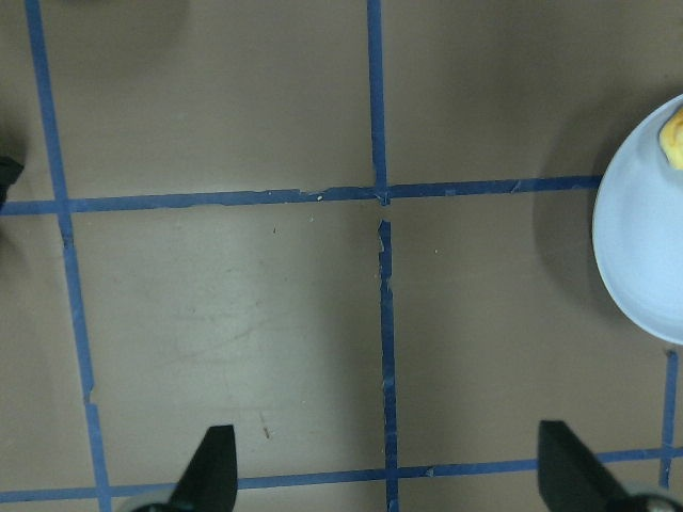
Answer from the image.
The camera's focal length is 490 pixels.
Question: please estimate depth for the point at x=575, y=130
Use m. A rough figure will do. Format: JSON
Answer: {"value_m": 0.38}

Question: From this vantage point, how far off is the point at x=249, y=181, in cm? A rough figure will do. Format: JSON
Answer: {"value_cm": 37}

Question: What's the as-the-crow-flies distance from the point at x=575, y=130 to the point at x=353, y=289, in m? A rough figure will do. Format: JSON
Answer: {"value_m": 0.21}

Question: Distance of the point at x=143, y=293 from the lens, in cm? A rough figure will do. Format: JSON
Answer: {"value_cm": 38}

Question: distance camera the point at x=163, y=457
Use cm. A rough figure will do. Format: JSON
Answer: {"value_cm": 41}

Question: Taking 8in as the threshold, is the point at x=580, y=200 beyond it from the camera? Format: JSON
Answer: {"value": true}

